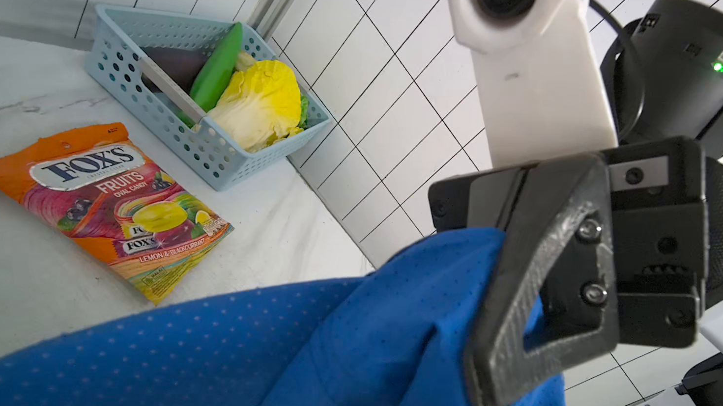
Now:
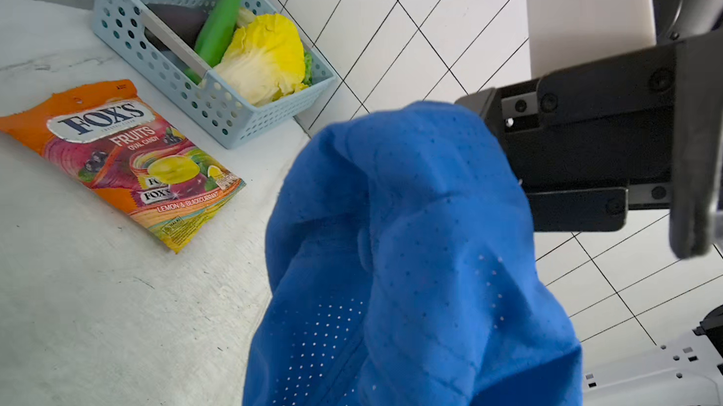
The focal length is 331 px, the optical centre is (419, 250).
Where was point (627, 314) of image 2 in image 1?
[613, 364]
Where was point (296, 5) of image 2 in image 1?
[295, 50]
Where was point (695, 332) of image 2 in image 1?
[678, 390]
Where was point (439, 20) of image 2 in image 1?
[433, 75]
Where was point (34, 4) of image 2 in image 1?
[29, 45]
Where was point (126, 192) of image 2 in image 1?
[108, 241]
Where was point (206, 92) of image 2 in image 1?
[200, 136]
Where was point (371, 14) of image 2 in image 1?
[368, 64]
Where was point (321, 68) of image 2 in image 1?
[316, 111]
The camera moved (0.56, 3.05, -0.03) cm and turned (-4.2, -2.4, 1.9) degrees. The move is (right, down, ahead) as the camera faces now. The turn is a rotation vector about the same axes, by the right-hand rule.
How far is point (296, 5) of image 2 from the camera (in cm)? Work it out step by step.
Same point in image 1: (295, 50)
Lens distortion: small, but non-square pixels can throw off triangulation
Depth ≈ 61.9 cm
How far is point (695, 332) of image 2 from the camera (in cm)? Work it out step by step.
Same point in image 1: (678, 390)
Lens distortion: small, but non-square pixels can throw off triangulation
Depth ≈ 36.2 cm
